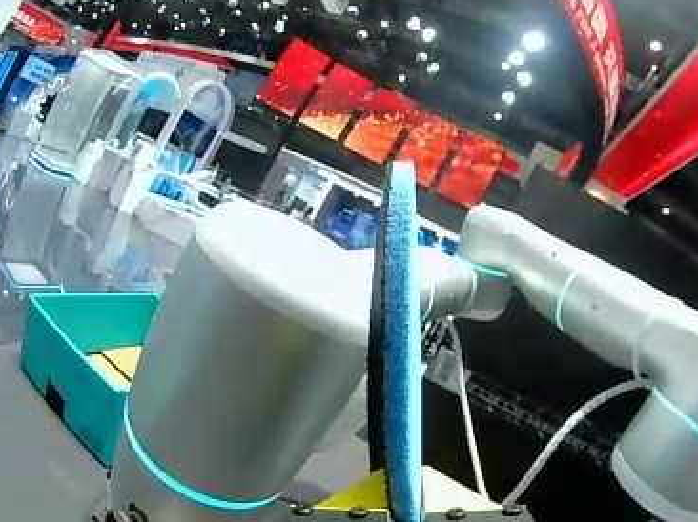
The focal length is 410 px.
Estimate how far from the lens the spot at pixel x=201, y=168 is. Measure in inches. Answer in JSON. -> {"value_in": 217}
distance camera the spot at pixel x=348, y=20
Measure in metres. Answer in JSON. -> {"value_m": 5.78}
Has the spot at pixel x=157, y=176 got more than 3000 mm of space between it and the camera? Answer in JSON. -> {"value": true}
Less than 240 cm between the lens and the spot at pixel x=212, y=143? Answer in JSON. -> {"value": false}
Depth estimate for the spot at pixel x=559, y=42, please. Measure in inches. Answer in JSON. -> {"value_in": 158}
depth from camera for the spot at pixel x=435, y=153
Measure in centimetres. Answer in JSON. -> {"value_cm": 643}
